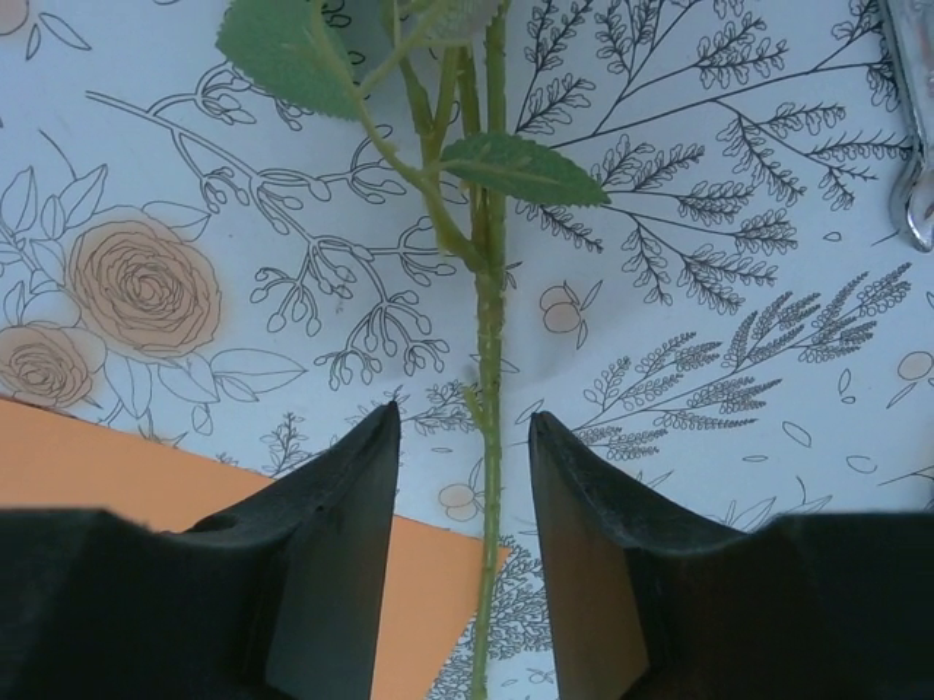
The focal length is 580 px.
The paper at (60, 460), relative to the gripper: left side or right side? Left, no doubt.
